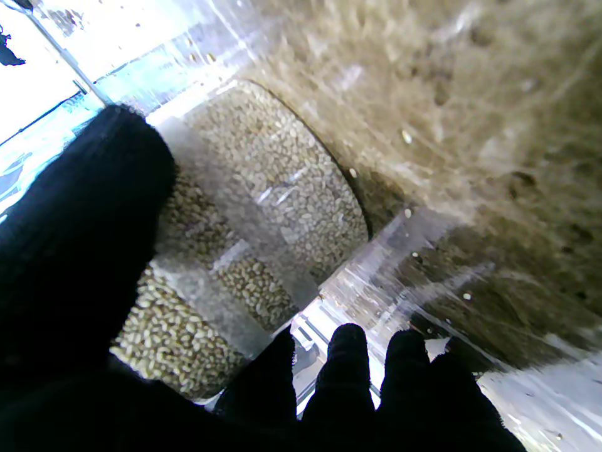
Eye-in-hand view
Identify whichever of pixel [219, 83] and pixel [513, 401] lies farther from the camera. pixel [513, 401]
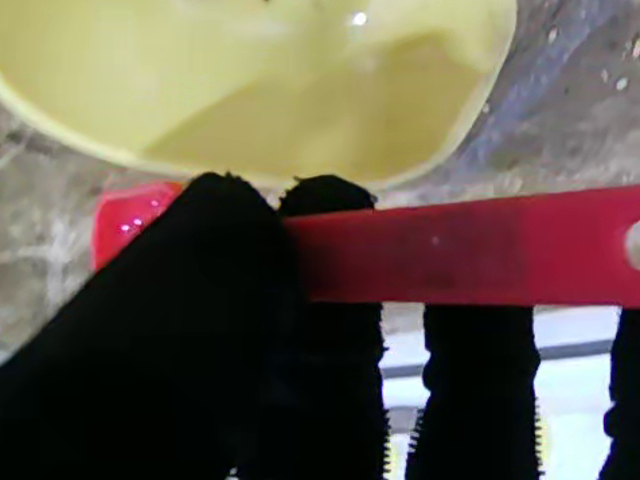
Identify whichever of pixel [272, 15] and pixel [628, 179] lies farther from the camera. pixel [628, 179]
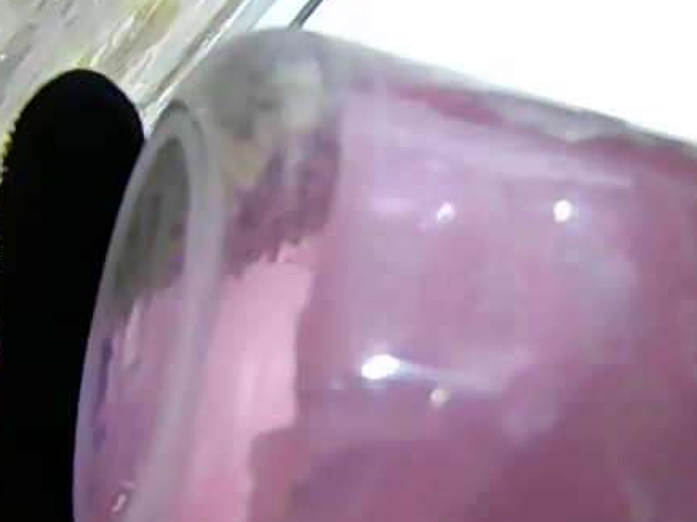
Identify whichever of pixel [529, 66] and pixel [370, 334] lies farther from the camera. pixel [529, 66]
